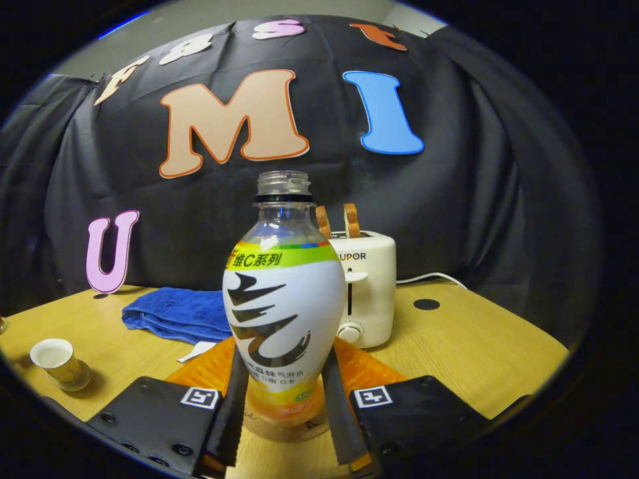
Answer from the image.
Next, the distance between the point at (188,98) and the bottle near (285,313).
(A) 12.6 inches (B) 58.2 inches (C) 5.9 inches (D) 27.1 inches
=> (D)
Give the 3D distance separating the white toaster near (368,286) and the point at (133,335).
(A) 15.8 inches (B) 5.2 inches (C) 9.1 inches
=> (A)
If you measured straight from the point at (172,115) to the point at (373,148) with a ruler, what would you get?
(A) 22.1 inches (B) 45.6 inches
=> (A)
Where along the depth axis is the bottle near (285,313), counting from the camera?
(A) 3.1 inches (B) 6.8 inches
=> (A)
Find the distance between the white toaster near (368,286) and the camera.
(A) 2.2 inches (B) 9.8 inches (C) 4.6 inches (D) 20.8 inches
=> (B)
